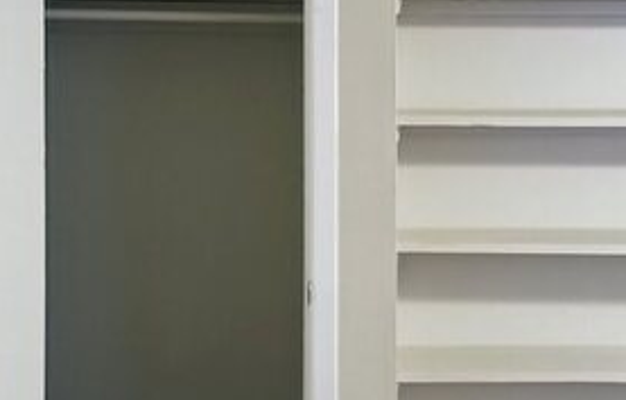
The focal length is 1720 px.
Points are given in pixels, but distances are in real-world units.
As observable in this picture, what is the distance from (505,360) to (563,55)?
30.3 inches

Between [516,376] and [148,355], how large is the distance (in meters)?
1.63

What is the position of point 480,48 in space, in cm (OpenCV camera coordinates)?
(41, -37, 423)

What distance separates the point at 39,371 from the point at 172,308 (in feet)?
4.91

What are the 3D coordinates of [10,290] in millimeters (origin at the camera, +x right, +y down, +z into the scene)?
(-618, 184, 3516)

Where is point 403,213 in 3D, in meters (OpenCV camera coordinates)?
(0.22, 0.03, 4.25)

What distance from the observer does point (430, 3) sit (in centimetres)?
418

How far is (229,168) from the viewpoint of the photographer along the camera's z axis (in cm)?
521

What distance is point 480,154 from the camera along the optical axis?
13.9ft

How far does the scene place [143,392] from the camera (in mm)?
5239

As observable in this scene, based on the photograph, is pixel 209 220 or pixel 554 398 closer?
pixel 554 398

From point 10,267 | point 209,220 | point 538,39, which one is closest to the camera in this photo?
point 10,267

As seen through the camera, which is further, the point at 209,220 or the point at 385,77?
the point at 209,220

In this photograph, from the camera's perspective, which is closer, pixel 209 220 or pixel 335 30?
pixel 335 30

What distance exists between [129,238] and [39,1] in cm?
153

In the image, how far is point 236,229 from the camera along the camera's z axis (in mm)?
5227

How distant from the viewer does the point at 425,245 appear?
3.95 meters

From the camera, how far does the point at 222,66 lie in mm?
5176

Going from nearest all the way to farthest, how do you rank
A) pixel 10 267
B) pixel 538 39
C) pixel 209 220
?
pixel 10 267
pixel 538 39
pixel 209 220

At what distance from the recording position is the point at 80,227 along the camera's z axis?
17.1 ft

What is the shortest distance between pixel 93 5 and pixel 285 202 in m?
0.82

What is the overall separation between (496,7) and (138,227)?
151 cm

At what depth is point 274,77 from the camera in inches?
204
